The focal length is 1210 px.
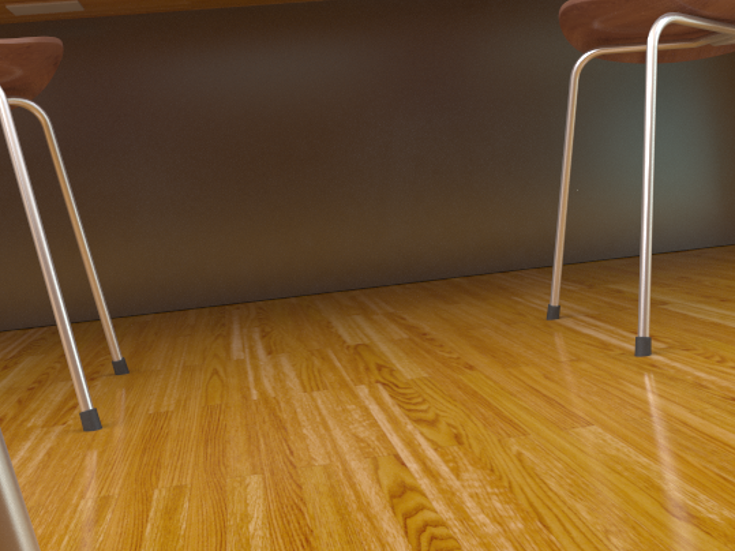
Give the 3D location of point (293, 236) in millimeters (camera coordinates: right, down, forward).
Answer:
(-139, -75, 2323)

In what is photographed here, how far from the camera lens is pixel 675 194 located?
7.89 feet

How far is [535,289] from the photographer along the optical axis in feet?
6.57

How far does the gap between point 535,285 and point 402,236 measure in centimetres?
37

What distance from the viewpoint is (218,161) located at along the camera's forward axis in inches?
90.4

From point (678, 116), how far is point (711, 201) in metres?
0.19

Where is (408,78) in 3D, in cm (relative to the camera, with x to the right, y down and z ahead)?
(8, -38, 233)

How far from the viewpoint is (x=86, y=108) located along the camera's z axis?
2.26m

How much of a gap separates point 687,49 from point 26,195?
2.91ft

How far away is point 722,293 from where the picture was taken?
66.4 inches

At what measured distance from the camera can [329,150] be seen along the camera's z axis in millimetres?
2319

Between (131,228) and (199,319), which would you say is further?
(131,228)

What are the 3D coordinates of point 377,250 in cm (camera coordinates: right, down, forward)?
(2, -5, 234)

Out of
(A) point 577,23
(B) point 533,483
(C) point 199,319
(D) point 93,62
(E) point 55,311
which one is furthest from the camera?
(D) point 93,62

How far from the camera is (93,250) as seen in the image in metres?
2.28

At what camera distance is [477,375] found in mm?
1256

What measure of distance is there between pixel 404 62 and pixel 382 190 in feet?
0.83

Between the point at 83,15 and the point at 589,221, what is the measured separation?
3.41 ft

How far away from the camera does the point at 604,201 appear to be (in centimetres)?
239

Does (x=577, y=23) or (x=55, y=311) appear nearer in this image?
(x=55, y=311)

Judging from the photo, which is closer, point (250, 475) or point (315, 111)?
point (250, 475)

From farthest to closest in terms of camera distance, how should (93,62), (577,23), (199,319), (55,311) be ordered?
(93,62) > (199,319) > (577,23) > (55,311)

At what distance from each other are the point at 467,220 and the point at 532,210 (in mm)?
133
